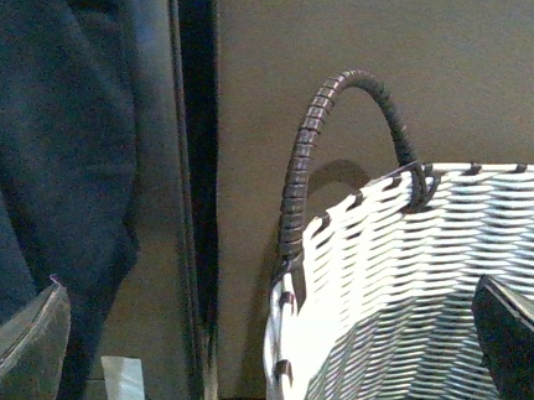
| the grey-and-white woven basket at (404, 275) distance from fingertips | 30 cm. |
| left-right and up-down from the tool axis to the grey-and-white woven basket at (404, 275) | Right by 13 cm / down by 17 cm. |
